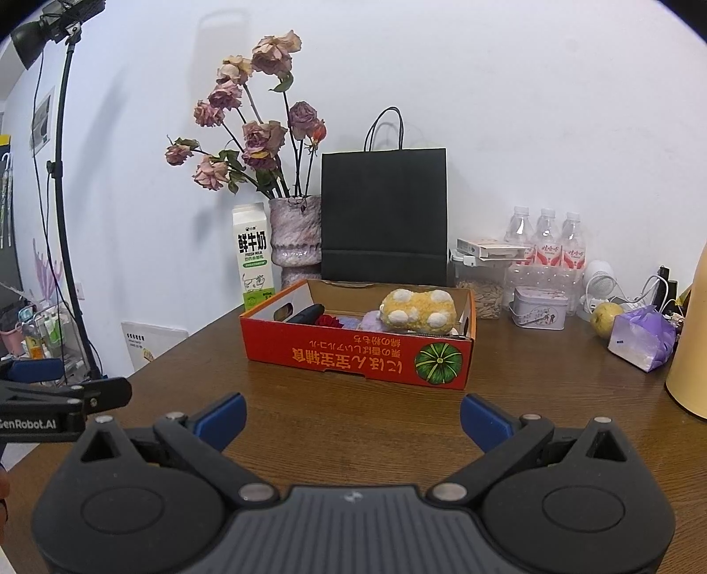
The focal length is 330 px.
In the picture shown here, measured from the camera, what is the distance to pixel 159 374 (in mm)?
445

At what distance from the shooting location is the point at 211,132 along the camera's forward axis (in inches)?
29.25

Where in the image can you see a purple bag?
(640, 337)

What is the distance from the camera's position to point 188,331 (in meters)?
1.01

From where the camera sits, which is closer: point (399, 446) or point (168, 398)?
point (399, 446)

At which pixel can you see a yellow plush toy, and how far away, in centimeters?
(420,311), 42.1 centimeters

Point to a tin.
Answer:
(538, 306)

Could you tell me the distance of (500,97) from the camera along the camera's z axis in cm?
53.5

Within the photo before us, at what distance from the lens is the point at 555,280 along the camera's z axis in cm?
59.4

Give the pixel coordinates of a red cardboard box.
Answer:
(353, 358)

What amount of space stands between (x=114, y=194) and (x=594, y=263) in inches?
58.84

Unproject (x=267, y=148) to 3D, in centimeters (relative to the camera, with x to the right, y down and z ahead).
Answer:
(-15.8, -31.0, 52.7)

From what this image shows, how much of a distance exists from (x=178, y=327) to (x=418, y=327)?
91.1 cm

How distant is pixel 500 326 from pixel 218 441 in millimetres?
576

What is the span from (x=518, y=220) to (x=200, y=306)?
35.97 inches

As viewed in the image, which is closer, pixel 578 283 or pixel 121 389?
pixel 121 389

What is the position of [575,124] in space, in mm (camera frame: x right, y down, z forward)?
(480, -422, 499)

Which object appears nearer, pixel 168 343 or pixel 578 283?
pixel 578 283

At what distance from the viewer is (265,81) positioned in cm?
65.4

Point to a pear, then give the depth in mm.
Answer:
[606,313], 473 mm

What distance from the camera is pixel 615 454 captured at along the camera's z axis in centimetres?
6.1

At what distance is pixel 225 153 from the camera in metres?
0.60

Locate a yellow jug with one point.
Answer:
(692,345)
